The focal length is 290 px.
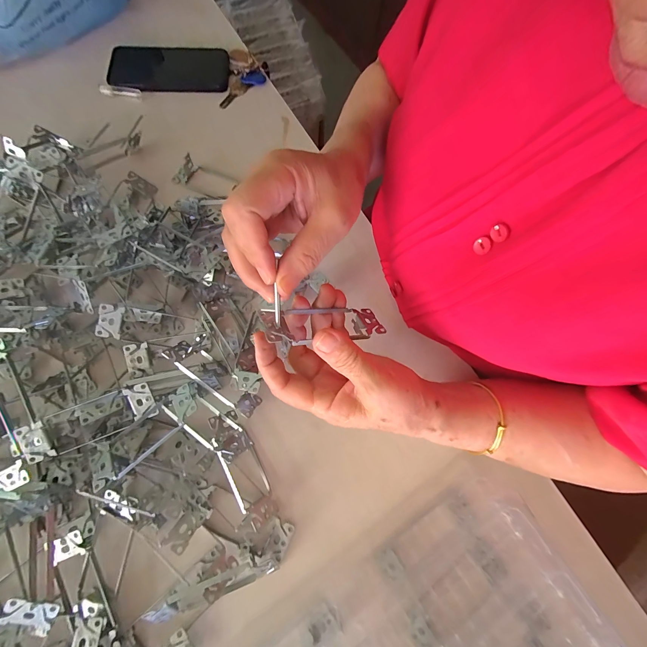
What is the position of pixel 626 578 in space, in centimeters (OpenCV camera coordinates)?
(51.4, 43.2, 49.4)

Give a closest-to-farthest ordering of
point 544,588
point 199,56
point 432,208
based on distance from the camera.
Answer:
point 432,208, point 544,588, point 199,56

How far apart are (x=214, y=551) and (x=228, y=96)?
1.874 feet

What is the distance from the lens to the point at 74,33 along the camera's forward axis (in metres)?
0.44

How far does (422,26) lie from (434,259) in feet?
0.60

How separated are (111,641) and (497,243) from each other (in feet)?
1.41

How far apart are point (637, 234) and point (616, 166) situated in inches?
1.41

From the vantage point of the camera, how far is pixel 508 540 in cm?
25.9

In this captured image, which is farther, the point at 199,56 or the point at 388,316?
the point at 199,56

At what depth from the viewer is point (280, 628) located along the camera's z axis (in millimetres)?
255

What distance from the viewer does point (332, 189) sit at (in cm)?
20.3

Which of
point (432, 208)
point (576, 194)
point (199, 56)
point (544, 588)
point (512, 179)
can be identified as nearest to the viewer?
point (576, 194)

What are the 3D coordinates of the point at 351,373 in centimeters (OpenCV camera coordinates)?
(2.1, 3.8, 21.7)

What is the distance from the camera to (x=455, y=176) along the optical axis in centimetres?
20.6

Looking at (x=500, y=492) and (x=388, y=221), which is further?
(x=500, y=492)

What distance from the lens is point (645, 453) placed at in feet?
0.75

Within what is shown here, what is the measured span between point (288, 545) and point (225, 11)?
4.172ft

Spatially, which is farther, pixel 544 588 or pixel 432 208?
pixel 544 588

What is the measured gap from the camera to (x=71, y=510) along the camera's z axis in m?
0.27

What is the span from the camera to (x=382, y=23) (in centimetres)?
135.3

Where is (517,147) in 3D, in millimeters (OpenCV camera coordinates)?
(118, -108, 178)

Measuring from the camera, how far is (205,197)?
0.37 m

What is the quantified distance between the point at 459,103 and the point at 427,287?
0.13 metres
